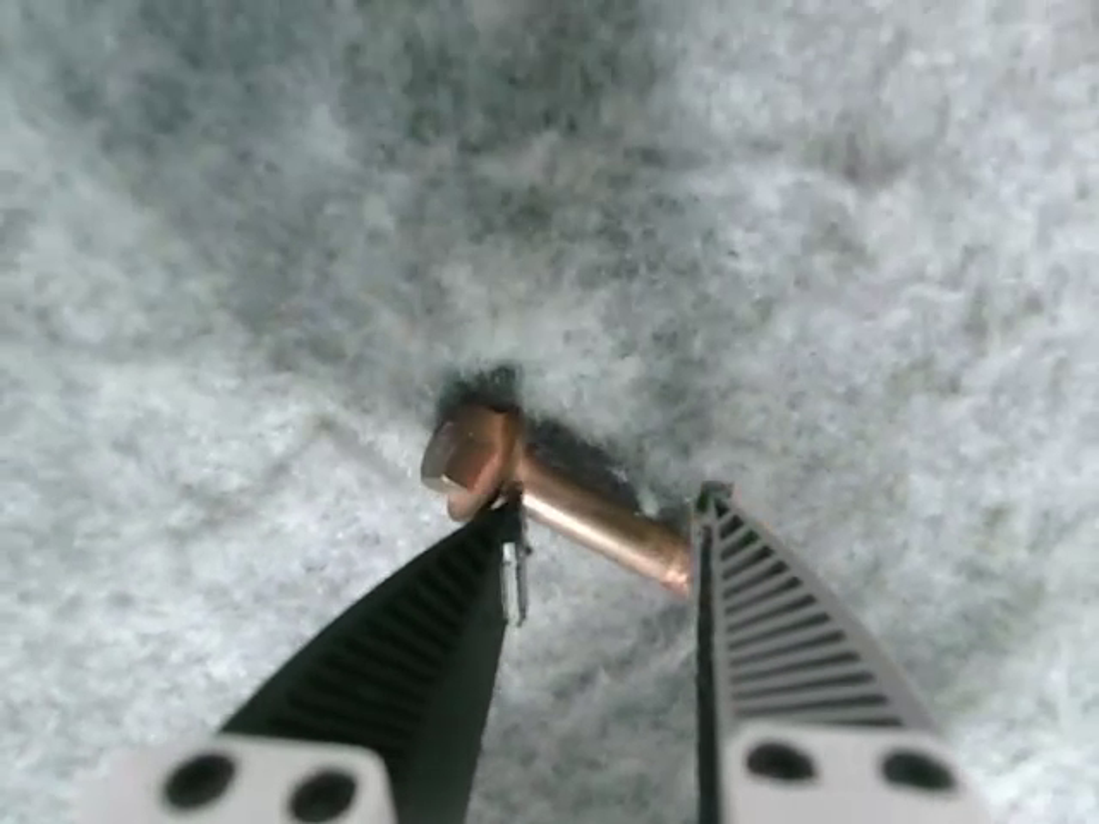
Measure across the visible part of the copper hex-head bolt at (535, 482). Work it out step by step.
True span ≈ 4.4 cm
Endpoints: (429, 447), (663, 525)
Span in pixels = sqrt((663 - 429)^2 + (525 - 447)^2) = 247 px
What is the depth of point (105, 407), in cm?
11.9
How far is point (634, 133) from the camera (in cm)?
11.5
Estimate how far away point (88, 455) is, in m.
0.121
